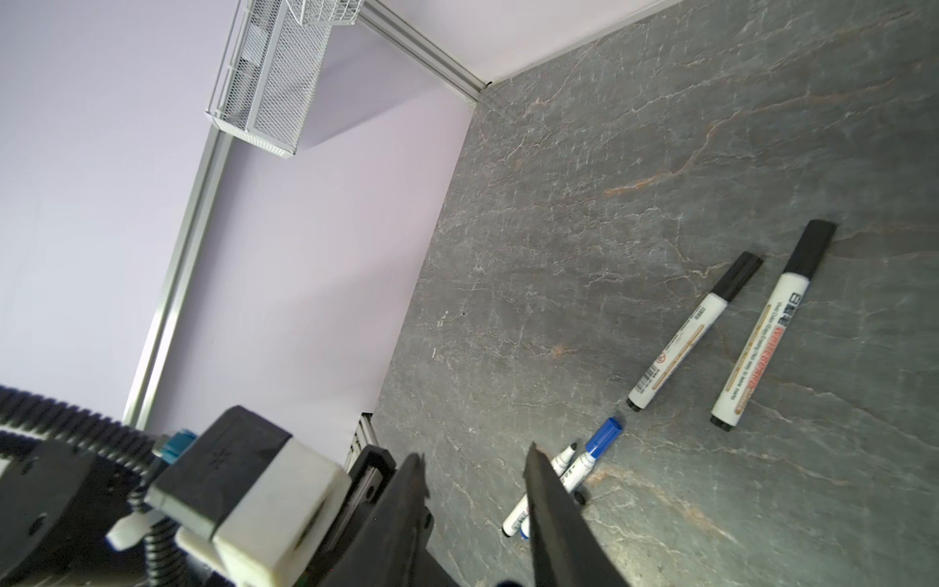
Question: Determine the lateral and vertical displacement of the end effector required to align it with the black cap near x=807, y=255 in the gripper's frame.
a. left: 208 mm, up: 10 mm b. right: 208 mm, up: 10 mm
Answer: b

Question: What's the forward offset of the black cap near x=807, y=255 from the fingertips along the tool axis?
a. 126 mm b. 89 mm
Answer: a

